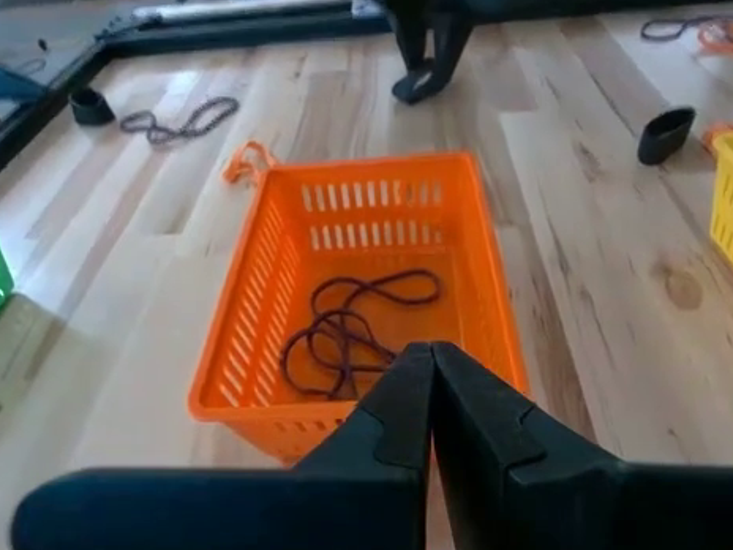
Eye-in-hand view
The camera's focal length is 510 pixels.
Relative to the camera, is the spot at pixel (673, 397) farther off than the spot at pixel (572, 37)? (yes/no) no
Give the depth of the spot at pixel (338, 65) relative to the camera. about 0.512 m
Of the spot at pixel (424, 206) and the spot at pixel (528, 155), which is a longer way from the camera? the spot at pixel (528, 155)
